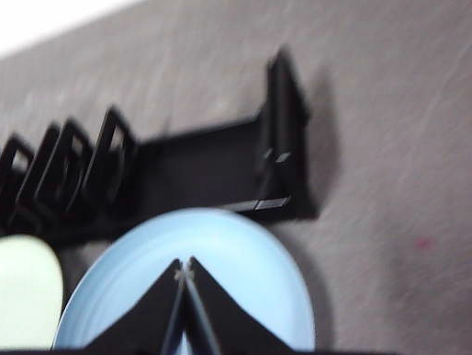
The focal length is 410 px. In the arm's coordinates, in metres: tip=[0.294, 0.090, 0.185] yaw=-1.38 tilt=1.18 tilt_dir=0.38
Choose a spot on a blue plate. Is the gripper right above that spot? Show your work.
Blue plate: at (242, 255)
Where the gripper would land: below the picture
Offset right in the picture ≈ -0.020 m
Offset up in the picture ≈ 0.111 m
Picture right, in the arm's axes = (cos(yaw), sin(yaw)) = (cos(-1.38), sin(-1.38)) = (0.190, -0.982)
Picture up, in the arm's axes = (-sin(yaw), cos(yaw)) = (0.982, 0.190)
Move = offset right × picture right + offset up × picture up = -0.020 × (0.190, -0.982) + 0.111 × (0.982, 0.190) = (0.105, 0.041) m
Target = tip + move = (0.294, 0.090) + (0.105, 0.041) = (0.399, 0.131) m
Length of the move = √(0.105² + 0.041²) = 0.113 m
Lined up (within 0.02 m)? 0.113 ≥ 0.02, so no
